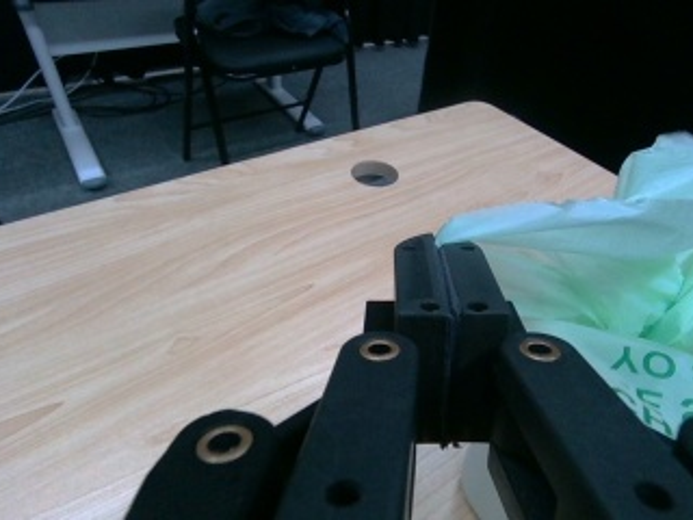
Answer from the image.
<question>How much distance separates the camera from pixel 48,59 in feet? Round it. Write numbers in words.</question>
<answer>five feet</answer>
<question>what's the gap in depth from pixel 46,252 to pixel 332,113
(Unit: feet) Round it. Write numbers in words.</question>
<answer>five feet</answer>
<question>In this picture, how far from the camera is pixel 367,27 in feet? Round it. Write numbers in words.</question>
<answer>eight feet</answer>
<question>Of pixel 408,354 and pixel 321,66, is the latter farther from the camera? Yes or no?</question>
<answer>yes</answer>
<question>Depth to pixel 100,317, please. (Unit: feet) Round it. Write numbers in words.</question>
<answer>one foot</answer>
